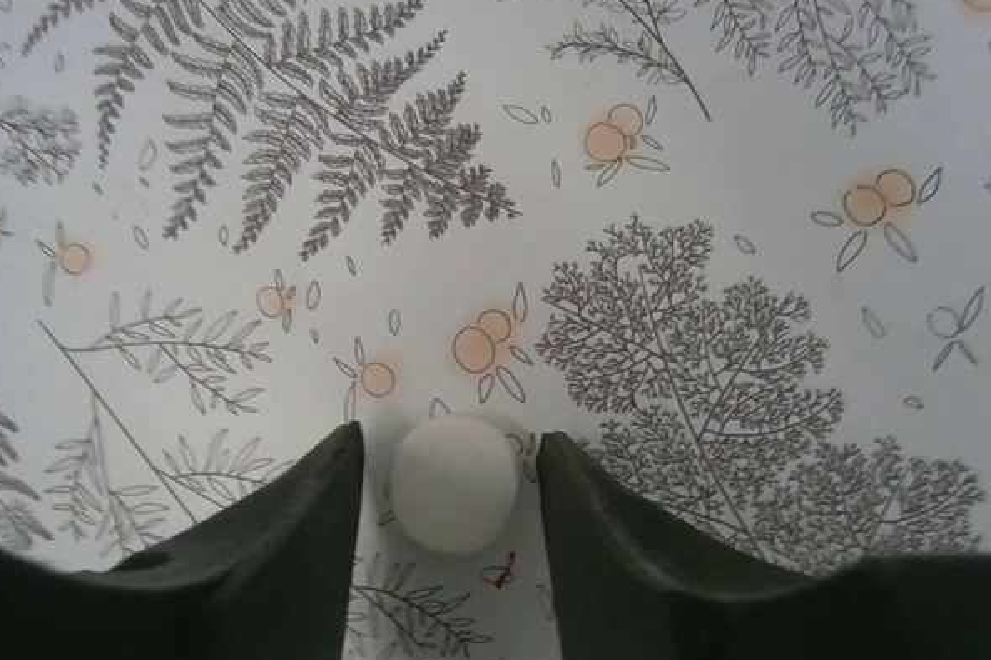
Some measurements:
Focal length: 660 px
### What is the distance that the fingertips are from the white cap located at 453,483? Use meters.
0.012 metres

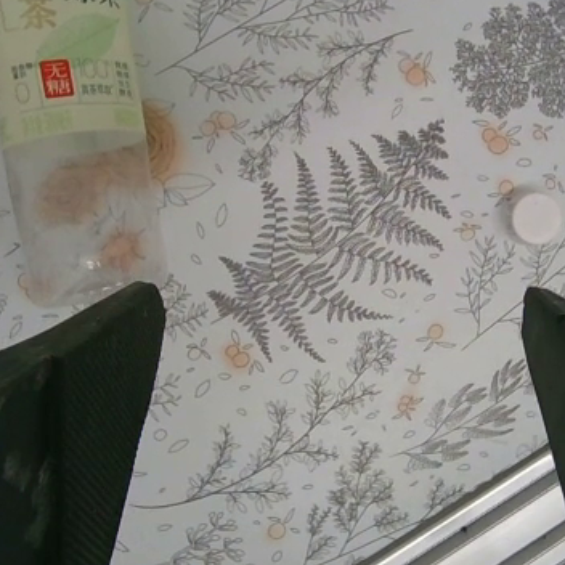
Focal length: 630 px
### What is the distance that the fingertips are from the loose cap located at 532,217? Use meters.
0.217 metres

